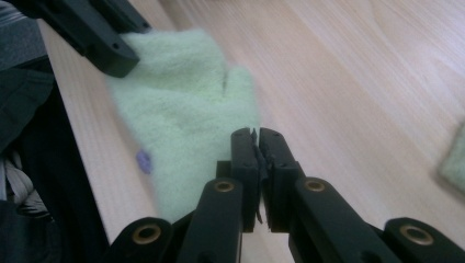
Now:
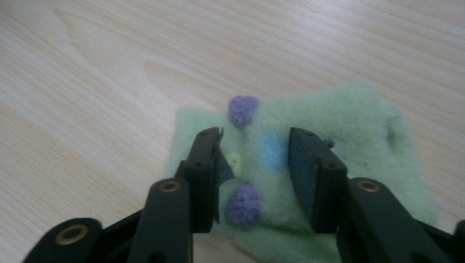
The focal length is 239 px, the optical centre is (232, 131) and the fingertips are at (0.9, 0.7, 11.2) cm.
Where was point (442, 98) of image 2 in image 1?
out of view
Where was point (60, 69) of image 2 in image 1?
[365, 36]
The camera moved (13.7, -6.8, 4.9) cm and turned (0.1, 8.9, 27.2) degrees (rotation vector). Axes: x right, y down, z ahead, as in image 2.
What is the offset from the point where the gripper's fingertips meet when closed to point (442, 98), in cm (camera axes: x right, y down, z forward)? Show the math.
Same point in image 1: out of view, so can't triangulate
Depth ≈ 13.4 cm
Right of the camera = (x − centre x) × depth ÷ focal length = (442 − 232) × 13.4 ÷ 239 = 11.8 cm
Down from the camera = (y − centre y) × depth ÷ focal length = (98 − 131) × 13.4 ÷ 239 = -1.9 cm
From the fingertips = (right, down, depth) − fingertips = (11.8, -1.9, 13.4) − (0.9, 0.7, 11.2) = (10.9, -2.6, 2.2) cm
Is that point where the fingertips would close? no
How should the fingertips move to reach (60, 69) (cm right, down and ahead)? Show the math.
Same point in image 1: (365, 36)
Lens distortion: small
With the camera's turn undone = (365, 36) rotated by (-0.1, -8.9, -27.2) degrees = (268, 2)
Shift in x = 268 − 60 = 208 px
Pixels from centre = 268 − 232 = 36 px
Depth = (focal length × move right − pixels from centre × move ahead) ÷ shift = (239 × 13.7 − 36 × 4.9) ÷ 208 = (3274.3 − 176.4) ÷ 208 = 3097.9 ÷ 208 = 14.9 cm
Right of the camera = (x − centre x) × depth ÷ focal length = (60 − 232) × 14.9 ÷ 239 = -10.7 cm
Down from the camera = (y − centre y) × depth ÷ focal length = (69 − 131) × 14.9 ÷ 239 = -3.9 cm
From the fingertips = (right, down, depth) − fingertips = (-10.7, -3.9, 14.9) − (0.9, 0.7, 11.2) = (-11.6, -4.6, 3.7) cm
Is that point where the fingertips would close? no
